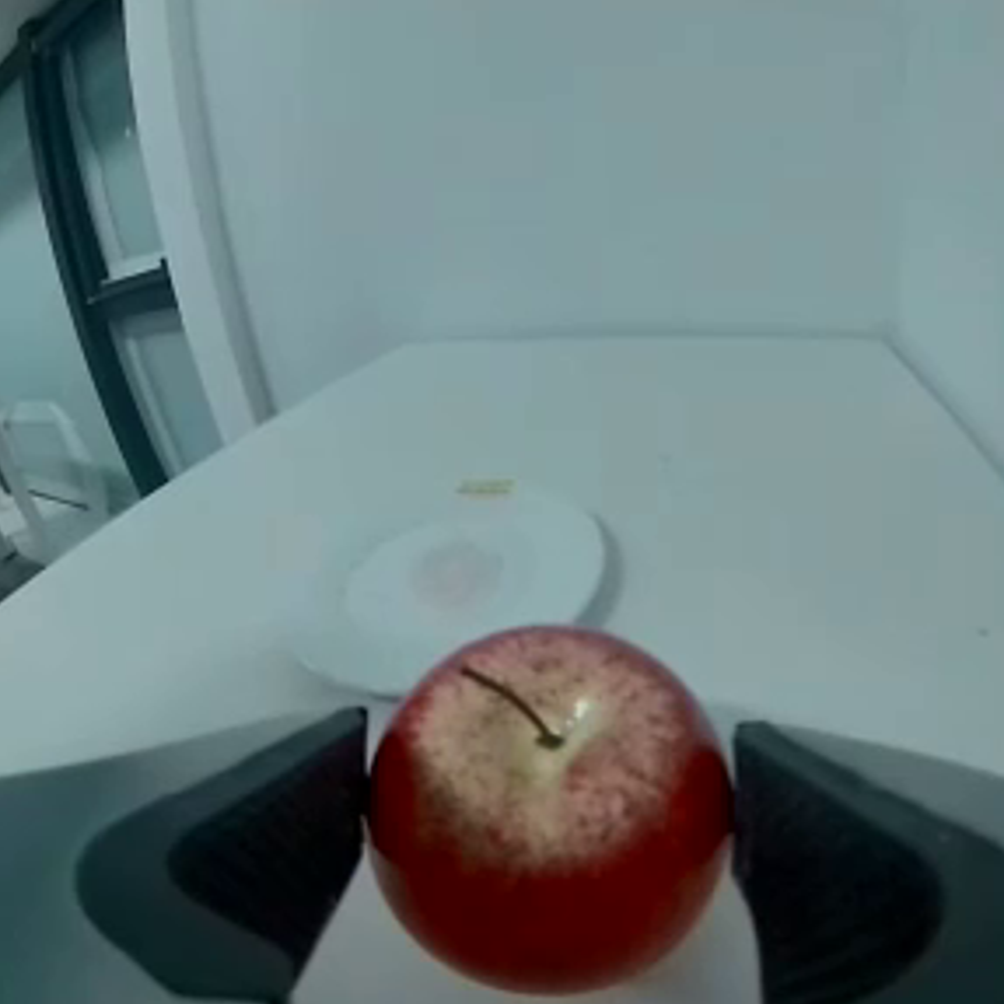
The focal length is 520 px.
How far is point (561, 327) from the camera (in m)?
0.634
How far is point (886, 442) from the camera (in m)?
0.335
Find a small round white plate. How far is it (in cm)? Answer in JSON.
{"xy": [425, 585], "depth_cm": 26.0}
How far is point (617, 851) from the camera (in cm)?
6.5
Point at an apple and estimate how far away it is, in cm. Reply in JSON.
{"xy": [550, 792], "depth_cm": 6.8}
